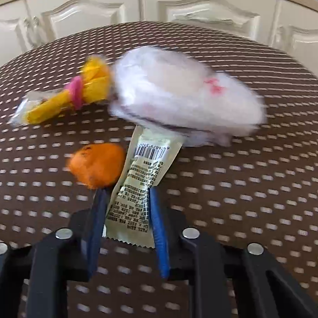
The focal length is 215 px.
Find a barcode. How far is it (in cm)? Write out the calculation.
Position in the image: (151, 151)
Edges: (136, 149), (164, 153)
Span in the image = sqrt((164 - 136)^2 + (153 - 149)^2) = 28 px
Actual span: about 1.8 cm
Depth = focal length * actual span / span in the image = 215 * 1.8 / 28 = 13.8 cm
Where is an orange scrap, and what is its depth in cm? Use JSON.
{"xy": [96, 166], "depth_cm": 13.3}
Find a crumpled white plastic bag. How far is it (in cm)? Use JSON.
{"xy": [188, 98], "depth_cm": 12.6}
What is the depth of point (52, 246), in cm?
6.7
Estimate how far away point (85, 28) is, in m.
0.635
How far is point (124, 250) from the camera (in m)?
0.107
